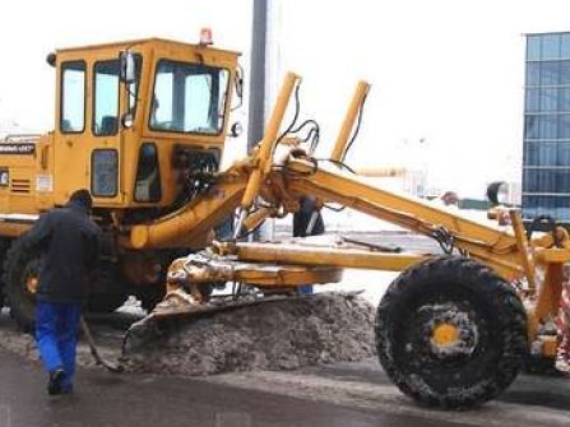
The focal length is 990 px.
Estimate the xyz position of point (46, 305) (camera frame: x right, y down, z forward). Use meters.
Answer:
(-1.86, 0.72, 7.78)

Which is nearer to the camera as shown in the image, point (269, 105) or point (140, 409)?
point (140, 409)

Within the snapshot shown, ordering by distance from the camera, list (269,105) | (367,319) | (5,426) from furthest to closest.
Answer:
(269,105), (367,319), (5,426)

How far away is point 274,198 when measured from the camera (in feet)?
29.8

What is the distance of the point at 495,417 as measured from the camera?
22.8 feet

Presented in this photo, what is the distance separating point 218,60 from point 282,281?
9.89 feet

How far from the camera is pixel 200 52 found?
33.6 feet

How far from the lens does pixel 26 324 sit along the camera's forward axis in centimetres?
1028

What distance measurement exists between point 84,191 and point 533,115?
39.5 meters

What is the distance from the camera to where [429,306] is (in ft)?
23.8

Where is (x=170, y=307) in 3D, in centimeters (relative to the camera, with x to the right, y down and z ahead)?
(-97, 80, 838)

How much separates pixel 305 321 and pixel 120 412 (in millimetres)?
2493

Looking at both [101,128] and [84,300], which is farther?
[101,128]

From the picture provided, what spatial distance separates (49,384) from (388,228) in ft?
112

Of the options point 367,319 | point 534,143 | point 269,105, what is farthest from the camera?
point 534,143

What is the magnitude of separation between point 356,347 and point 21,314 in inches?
141

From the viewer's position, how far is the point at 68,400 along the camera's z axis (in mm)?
7419

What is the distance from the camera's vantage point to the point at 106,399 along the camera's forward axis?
7.47 m

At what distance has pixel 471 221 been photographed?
7.81 meters

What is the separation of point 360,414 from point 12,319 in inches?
229

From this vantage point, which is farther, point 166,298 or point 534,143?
point 534,143

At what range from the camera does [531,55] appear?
45.3 metres

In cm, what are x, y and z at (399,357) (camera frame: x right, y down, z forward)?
(85, 107, 734)
